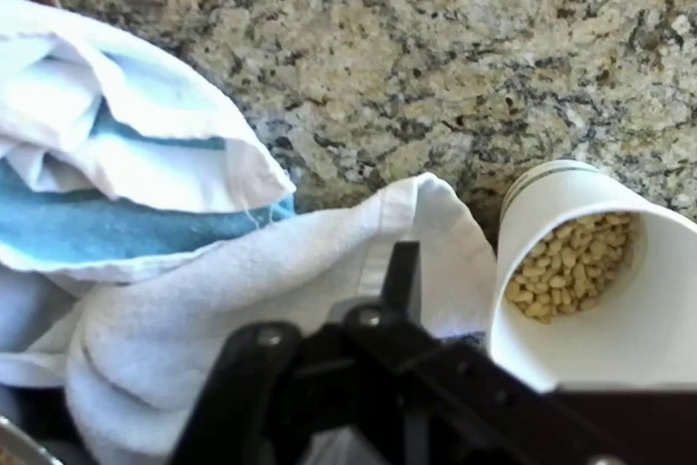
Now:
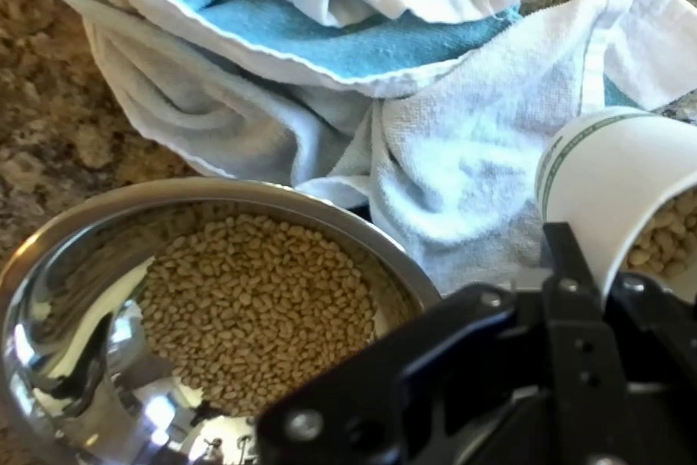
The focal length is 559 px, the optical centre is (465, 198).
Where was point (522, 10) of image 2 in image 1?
[300, 204]
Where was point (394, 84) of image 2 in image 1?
[98, 273]
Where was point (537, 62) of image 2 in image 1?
[282, 277]
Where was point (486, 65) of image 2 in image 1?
[216, 271]
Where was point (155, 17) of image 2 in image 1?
out of view
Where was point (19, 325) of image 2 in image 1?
out of view
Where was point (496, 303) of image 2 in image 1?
on the gripper
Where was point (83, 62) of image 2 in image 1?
out of view
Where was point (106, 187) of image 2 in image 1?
out of view
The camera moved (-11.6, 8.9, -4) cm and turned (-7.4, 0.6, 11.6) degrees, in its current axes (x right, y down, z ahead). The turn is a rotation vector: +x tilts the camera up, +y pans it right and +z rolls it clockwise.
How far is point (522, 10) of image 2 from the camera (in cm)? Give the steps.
Match in image 1: (300, 204)
Lens distortion: small
Corrected for the turn = (300, 204) rotated by (7.4, -0.6, -11.6) degrees = (290, 166)
Disparity in x = 290 - 522 = -232 px
Pixels from centre = 290 - 465 = -175 px
Depth = (focal length · move right - pixels from centre · move ahead) / disparity = (559 · (-11.6) - (-175) · (-4)) / (-232) = (-6484.4 - 700) / (-232) = -7184.4 / (-232) = 31.0 cm
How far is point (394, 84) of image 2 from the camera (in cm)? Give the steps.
Match in image 1: (98, 273)
Lens distortion: small
Corrected for the turn = (98, 273) rotated by (7.4, -0.6, -11.6) degrees = (111, 273)
Disparity in x = 111 - 394 = -283 px
Pixels from centre = 111 - 465 = -354 px
Depth = (focal length · move right - pixels from centre · move ahead) / disparity = (559 · (-11.6) - (-354) · (-4)) / (-283) = (-6484.4 - 1416) / (-283) = -7900.4 / (-283) = 27.9 cm
